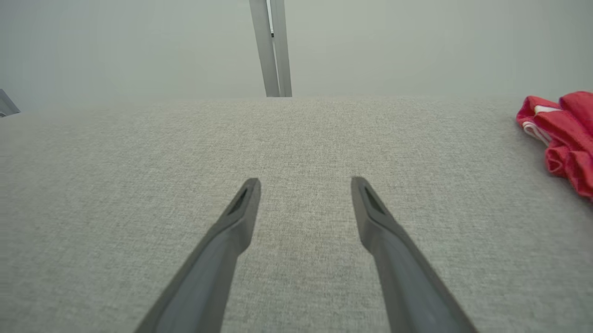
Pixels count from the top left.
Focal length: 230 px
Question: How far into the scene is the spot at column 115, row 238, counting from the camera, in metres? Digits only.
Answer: 0.147

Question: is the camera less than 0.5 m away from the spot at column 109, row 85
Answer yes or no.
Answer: No

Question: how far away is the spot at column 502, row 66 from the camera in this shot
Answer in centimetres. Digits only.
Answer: 50.6

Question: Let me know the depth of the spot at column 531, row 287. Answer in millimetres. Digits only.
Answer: 107

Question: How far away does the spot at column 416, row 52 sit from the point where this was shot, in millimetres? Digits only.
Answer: 519

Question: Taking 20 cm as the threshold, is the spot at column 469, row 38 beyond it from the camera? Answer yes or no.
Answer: Yes

